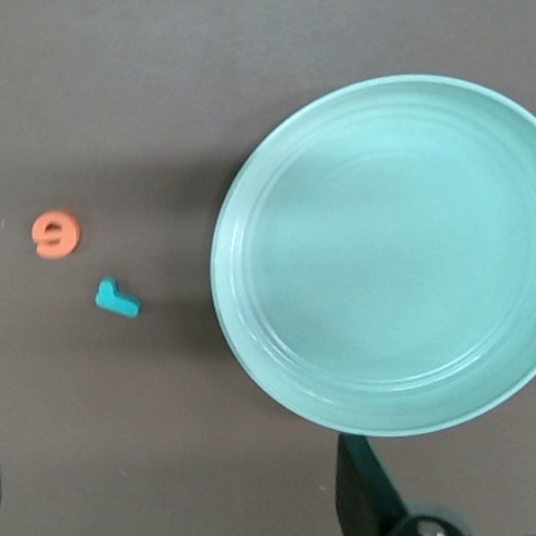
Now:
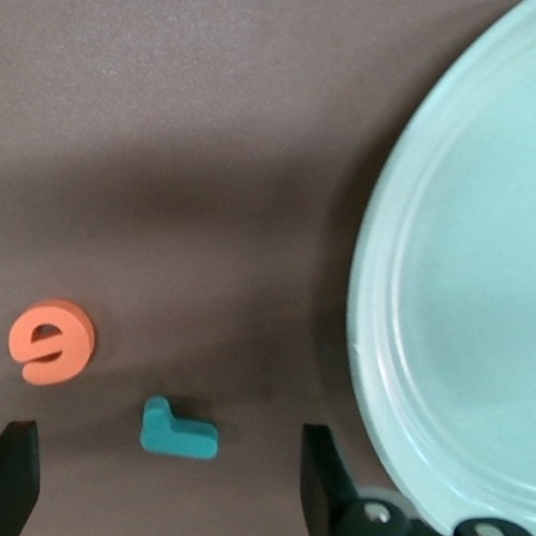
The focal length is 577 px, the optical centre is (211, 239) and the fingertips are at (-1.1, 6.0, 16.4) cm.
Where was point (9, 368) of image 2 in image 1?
[30, 244]
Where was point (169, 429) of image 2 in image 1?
[112, 295]
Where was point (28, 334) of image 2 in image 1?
[43, 228]
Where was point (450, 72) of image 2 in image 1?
[285, 123]
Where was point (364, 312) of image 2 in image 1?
[223, 248]
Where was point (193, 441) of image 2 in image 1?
[125, 305]
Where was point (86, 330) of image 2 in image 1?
[76, 231]
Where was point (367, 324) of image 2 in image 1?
[225, 255]
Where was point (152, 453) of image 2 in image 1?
[100, 308]
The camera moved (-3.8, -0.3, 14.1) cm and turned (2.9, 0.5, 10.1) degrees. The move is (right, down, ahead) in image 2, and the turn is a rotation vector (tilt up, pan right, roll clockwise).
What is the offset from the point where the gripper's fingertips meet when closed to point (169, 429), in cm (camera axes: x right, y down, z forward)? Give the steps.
Same point in image 1: (112, 295)
Lens distortion: small
Corrected for the turn = (112, 295) rotated by (-2.9, -0.5, -10.1) degrees = (120, 342)
Shift in y = 342 - 429 = -87 px
Pixels from centre = 342 - 239 = 103 px
Depth = (focal length × move down - pixels from centre × move ahead) / shift = (577 × (-0.3) - 103 × 14.1) / (-87) = (-173.1 - 1452.3) / (-87) = -1625.4 / (-87) = 18.7 cm
Right of the camera = (x - centre x) × depth / focal length = (169 - 211) × 18.7 / 577 = -1.4 cm
Down from the camera = (y - centre y) × depth / focal length = (429 - 239) × 18.7 / 577 = 6.2 cm
From the fingertips = (right, down, depth) - fingertips = (-1.4, 6.2, 18.7) - (-1.1, 6.0, 16.4) = (-0.3, 0.2, 2.3) cm
Would the fingertips close on that exact spot? no
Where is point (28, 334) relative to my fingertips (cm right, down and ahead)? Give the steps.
Same point in image 1: (43, 228)
Lens distortion: small
Corrected for the turn = (43, 228) rotated by (-2.9, -0.5, -10.1) degrees = (41, 287)
Shift in y = 287 - 334 = -47 px
Pixels from centre = 287 - 239 = 48 px
Depth = (focal length × move down - pixels from centre × move ahead) / shift = (577 × (-0.3) - 48 × 14.1) / (-47) = (-173.1 - 676.8) / (-47) = -849.9 / (-47) = 18.1 cm
Right of the camera = (x - centre x) × depth / focal length = (28 - 211) × 18.1 / 577 = -5.7 cm
Down from the camera = (y - centre y) × depth / focal length = (334 - 239) × 18.1 / 577 = 3.0 cm
From the fingertips = (right, down, depth) - fingertips = (-5.7, 3.0, 18.1) - (-1.1, 6.0, 16.4) = (-4.6, -3.0, 1.7) cm
Would the fingertips close on that exact spot? no
